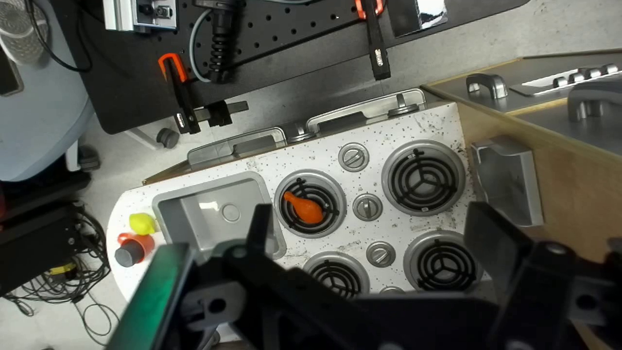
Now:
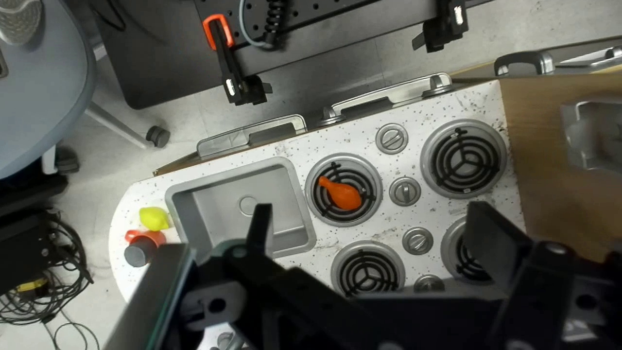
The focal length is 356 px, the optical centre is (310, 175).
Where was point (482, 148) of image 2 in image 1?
[439, 169]
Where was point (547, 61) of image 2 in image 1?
[499, 86]
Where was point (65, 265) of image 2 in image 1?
[90, 252]
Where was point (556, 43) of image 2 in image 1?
[561, 46]
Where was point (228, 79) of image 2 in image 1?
[178, 113]
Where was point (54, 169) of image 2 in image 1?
[77, 167]
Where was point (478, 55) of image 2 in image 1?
[478, 59]
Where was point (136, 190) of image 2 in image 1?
[128, 197]
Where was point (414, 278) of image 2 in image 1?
[378, 289]
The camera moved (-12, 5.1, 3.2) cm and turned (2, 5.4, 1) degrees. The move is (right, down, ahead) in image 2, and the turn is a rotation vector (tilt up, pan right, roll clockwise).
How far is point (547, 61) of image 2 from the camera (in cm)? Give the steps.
Match in image 1: (499, 86)
Lens distortion: small
With the camera's turn undone = (499, 86) rotated by (-2, -5.4, -1) degrees = (455, 100)
Disparity in x = 455 − 547 = -92 px
Pixels from centre = 455 − 310 = 145 px
Depth = (focal length × move right − pixels from centre × move ahead) / disparity = (356 × (-12) − 145 × 3.2) / (-92) = (-4272 − 464) / (-92) = -4736 / (-92) = 51.5 cm
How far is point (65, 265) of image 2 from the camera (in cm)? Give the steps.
Match in image 1: (90, 252)
Lens distortion: small
With the camera's turn undone = (90, 252) rotated by (-2, -5.4, -1) degrees = (40, 275)
Disparity in x = 40 − 65 = -25 px
Pixels from centre = 40 − 310 = -270 px
Depth = (focal length × move right − pixels from centre × move ahead) / disparity = (356 × (-12) − (-270) × 3.2) / (-25) = (-4272 − (-864)) / (-25) = -3408 / (-25) = 136.3 cm
